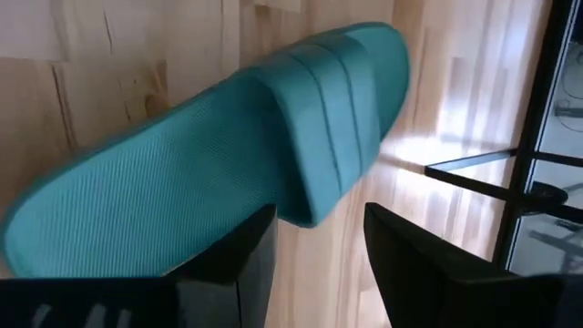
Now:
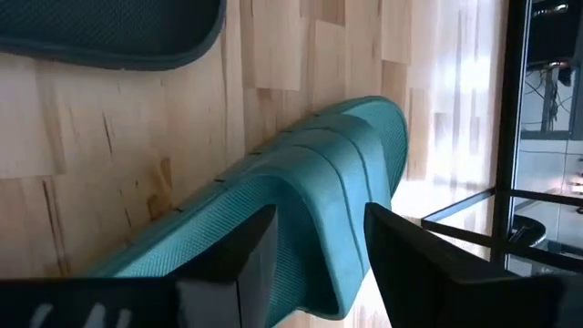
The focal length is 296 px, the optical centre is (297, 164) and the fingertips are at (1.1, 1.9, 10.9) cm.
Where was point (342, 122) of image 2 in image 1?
[335, 39]
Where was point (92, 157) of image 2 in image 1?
[94, 50]
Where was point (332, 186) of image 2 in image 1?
[310, 94]
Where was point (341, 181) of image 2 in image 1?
[320, 92]
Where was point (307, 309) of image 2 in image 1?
[286, 217]
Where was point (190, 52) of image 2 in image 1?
out of view
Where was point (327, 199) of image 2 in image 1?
[303, 104]
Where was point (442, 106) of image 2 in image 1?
[463, 49]
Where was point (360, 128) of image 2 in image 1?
[351, 48]
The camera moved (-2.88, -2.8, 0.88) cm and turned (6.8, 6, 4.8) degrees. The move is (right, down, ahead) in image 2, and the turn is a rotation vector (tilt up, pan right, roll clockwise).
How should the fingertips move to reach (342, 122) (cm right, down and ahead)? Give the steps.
Match in image 1: (335, 39)
Lens distortion: small
Without the rotation = (335, 39) rotated by (-6.8, -6, -4.8) degrees = (294, 78)
Parallax in x = 294 - 342 = -48 px
Pixels from centre = 294 - 297 = -3 px
Depth = (focal length · move right - pixels from centre · move ahead) / parallax = (296 · (-2.88) - (-3) · 0.88) / (-48) = (-852.48 - (-2.64)) / (-48) = -849.84 / (-48) = 17.7 cm
Right of the camera = (x - centre x) · depth / focal length = (342 - 297) · 17.7 / 296 = 2.7 cm
Down from the camera = (y - centre y) · depth / focal length = (122 - 164) · 17.7 / 296 = -2.5 cm
From the fingertips = (right, down, depth) - fingertips = (2.7, -2.5, 17.7) - (1.1, 1.9, 10.9) = (1.6, -4.4, 6.8) cm
Would the fingertips close on that exact spot? no
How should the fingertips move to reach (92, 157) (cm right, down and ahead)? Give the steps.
Match in image 1: (94, 50)
Lens distortion: small
Without the rotation = (94, 50) rotated by (-6.8, -6, -4.8) degrees = (45, 100)
Parallax in y = 100 - 157 = -57 px
Pixels from centre = 100 - 164 = -64 px
Depth = (focal length · move down - pixels from centre · move ahead) / parallax = (296 · (-2.8) - (-64) · 0.88) / (-57) = (-828.8 - (-56.32)) / (-57) = -772.48 / (-57) = 13.6 cm
Right of the camera ≈ -9.6 cm
Down from the camera ≈ -0.3 cm
From the fingertips = (right, down, depth) - fingertips = (-9.6, -0.3, 13.6) - (1.1, 1.9, 10.9) = (-10.7, -2.2, 2.7) cm
Would the fingertips close on that exact spot? no
